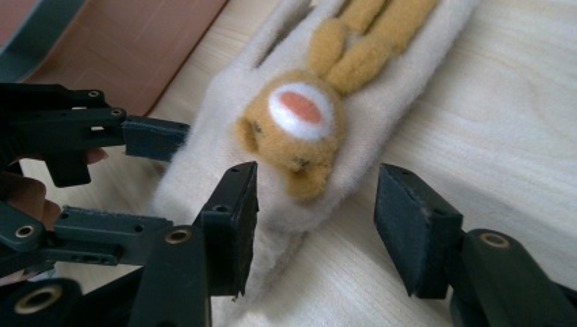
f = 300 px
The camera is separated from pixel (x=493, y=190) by 0.111 m.
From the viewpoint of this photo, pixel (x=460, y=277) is 0.067 m away.
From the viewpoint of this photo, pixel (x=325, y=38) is 0.122 m away.
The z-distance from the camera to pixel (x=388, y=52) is 0.119 m.
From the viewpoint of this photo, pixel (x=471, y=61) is 0.131 m away.
